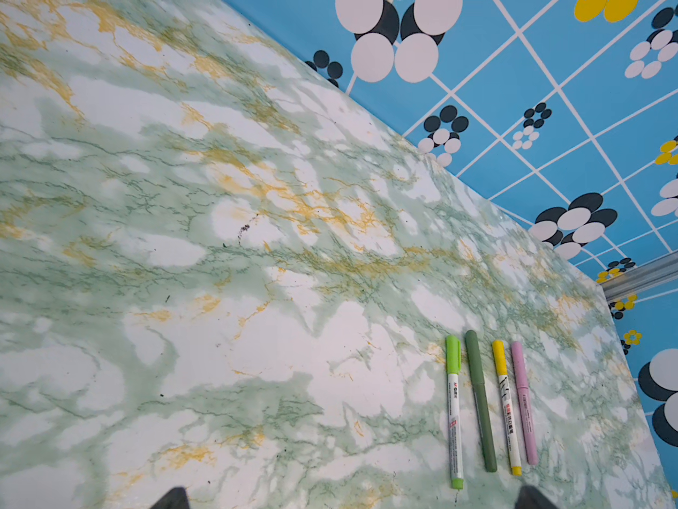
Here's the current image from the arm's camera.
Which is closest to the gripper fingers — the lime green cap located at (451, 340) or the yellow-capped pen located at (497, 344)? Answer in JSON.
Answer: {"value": "lime green cap"}
